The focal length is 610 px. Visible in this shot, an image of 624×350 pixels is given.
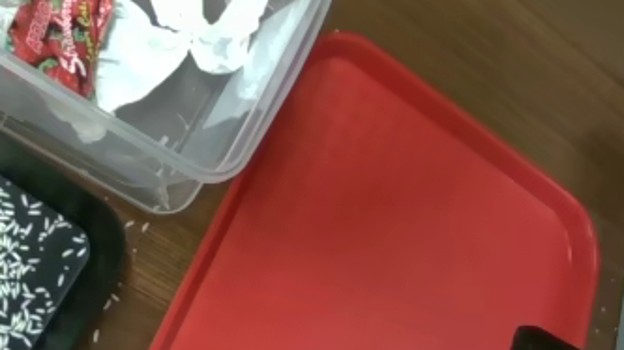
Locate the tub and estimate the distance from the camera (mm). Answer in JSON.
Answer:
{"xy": [252, 126], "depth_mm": 287}

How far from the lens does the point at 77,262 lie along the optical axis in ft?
1.057

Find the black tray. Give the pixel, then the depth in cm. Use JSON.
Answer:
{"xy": [36, 255], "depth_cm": 31.1}

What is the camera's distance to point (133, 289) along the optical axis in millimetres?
339

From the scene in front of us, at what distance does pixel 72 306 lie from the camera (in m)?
0.318

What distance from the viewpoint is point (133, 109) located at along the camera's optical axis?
34.9 cm

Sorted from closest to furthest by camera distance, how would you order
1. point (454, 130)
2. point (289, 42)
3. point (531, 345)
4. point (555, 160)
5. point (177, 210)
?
point (531, 345)
point (289, 42)
point (177, 210)
point (454, 130)
point (555, 160)

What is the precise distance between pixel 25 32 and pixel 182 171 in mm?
126

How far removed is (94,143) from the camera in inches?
11.44

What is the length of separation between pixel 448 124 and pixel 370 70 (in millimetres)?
77

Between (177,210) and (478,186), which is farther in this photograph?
(478,186)

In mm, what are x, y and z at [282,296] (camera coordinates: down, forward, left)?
(75, 385, 20)

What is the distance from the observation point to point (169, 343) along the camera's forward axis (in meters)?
0.342

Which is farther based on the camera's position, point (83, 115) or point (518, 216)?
point (518, 216)

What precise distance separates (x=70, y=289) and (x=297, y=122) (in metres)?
0.183

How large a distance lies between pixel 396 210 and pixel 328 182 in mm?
57

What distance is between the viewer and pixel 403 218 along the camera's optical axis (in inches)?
17.56

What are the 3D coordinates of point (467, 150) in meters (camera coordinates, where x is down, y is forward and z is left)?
(-0.019, 0.491, -0.117)

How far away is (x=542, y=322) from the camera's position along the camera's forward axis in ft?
1.627
